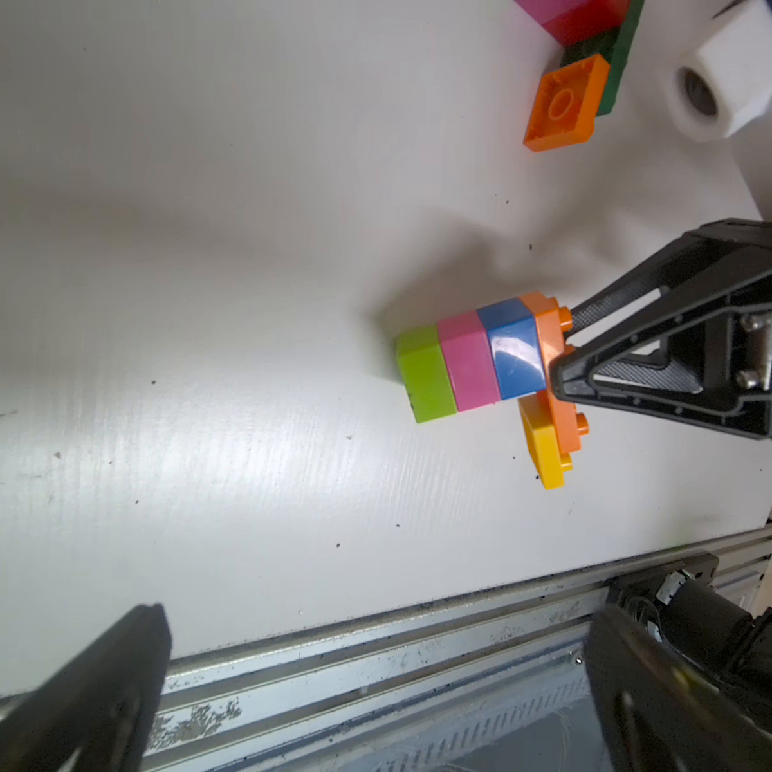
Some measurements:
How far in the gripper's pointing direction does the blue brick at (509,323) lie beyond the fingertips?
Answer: 0.111 m
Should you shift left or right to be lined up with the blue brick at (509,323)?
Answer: right
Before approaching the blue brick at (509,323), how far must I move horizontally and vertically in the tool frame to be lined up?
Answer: 0.057 m to the right, then 0.028 m up
